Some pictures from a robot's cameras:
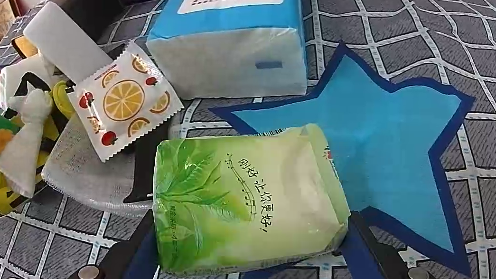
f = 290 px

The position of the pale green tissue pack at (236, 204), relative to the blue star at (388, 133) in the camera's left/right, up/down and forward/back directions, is 8.1 cm to the left, 2.7 cm down and 4.6 cm back.
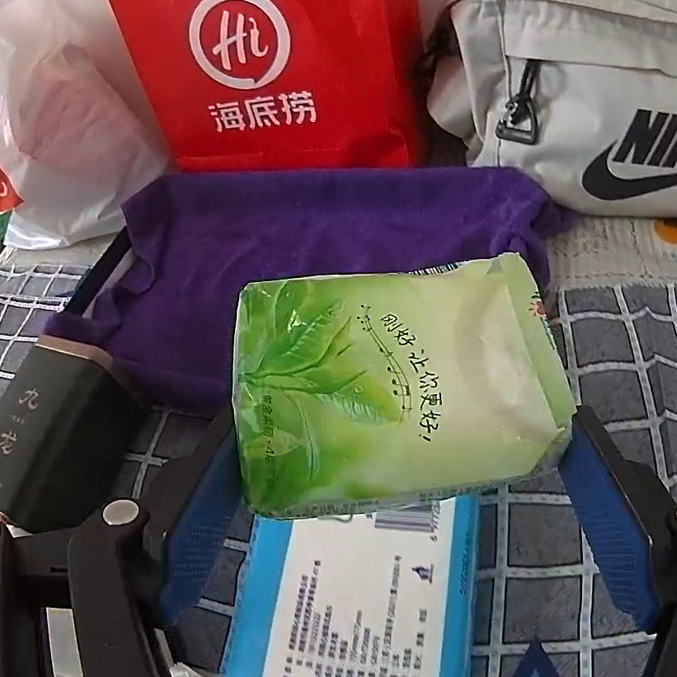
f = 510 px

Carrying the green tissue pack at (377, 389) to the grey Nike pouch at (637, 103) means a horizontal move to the right in the frame.
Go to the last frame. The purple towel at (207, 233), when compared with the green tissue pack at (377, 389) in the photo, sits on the left.
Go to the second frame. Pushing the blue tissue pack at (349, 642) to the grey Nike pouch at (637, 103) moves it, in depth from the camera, farther
